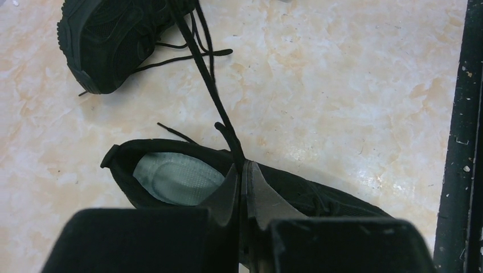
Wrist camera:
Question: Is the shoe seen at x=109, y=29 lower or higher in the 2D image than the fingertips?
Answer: Higher

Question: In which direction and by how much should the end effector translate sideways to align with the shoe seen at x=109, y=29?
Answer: Left by 14.5 centimeters

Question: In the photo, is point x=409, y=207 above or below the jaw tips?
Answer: Below

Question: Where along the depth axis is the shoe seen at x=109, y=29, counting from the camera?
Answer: ~25.9 centimeters

